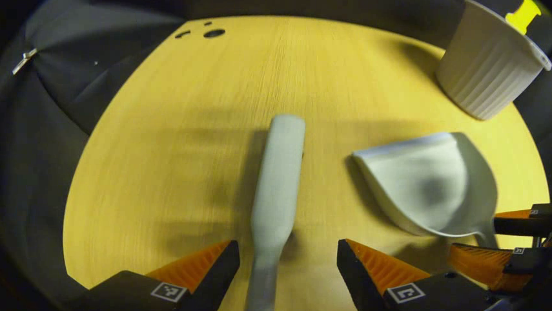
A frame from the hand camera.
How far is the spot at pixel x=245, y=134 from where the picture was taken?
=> 23.1 cm
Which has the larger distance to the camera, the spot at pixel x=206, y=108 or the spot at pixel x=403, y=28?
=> The spot at pixel x=403, y=28
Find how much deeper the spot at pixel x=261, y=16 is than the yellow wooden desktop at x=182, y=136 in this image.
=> 18.1 cm
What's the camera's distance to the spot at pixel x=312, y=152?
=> 22.0 cm
